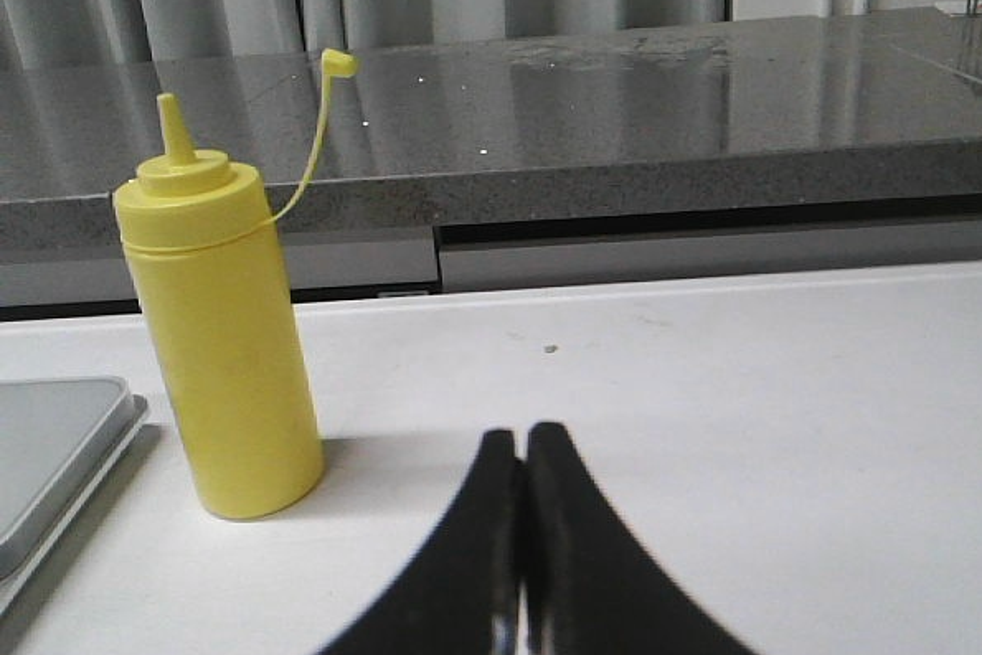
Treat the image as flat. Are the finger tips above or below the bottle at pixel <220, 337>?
below
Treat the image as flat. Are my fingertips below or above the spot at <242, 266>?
below
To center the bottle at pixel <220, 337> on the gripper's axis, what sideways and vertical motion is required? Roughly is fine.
5 inches left, 3 inches down
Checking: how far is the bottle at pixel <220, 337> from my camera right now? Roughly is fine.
14 inches
